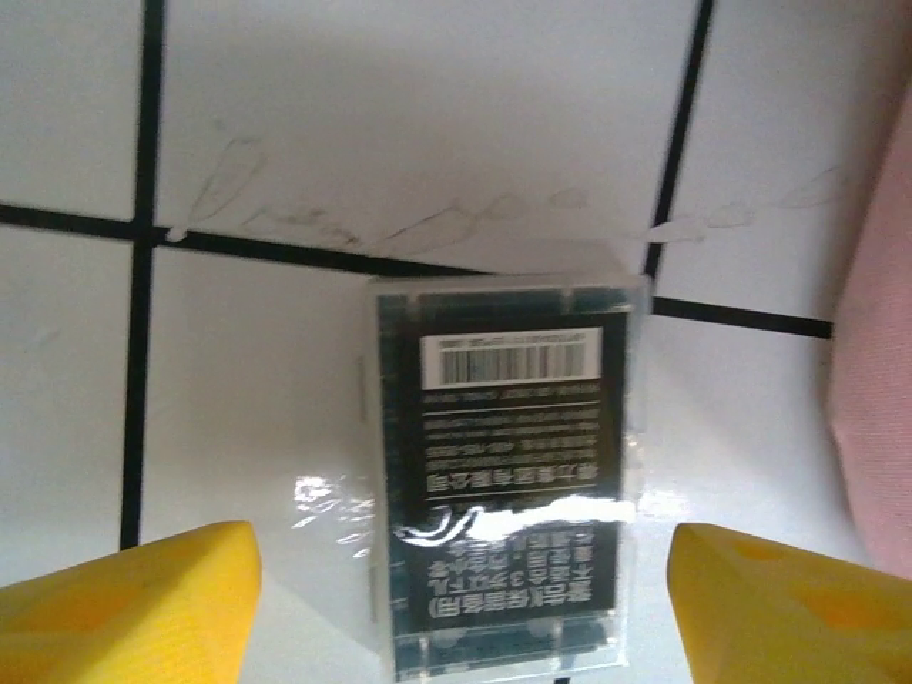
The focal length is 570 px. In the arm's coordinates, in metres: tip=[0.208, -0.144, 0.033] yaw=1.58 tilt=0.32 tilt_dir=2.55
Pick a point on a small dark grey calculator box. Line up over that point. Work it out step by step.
Small dark grey calculator box: pixel (499, 428)
Going straight down, the gripper lands at: (444, 499)
Offset right in the image: about 0.011 m
Offset up in the image: about 0.015 m
Image right, in the arm's axes = (cos(yaw), sin(yaw)) = (cos(1.58), sin(1.58)) = (-0.009, 1.000)
Image up, in the arm's axes = (-sin(yaw), cos(yaw)) = (-1.000, -0.009)
Move = offset right * image right + offset up * image up = 0.011 * (-0.009, 1.000) + 0.015 * (-1.000, -0.009) = (-0.015, 0.011) m
Goal = tip + move = (0.208, -0.144) + (-0.015, 0.011) = (0.193, -0.133) m
Distance to move = sqrt((-0.015)^2 + 0.011^2) = 0.019 m
Already lined up (within 0.02 m)? 0.019 < 0.02, so yes
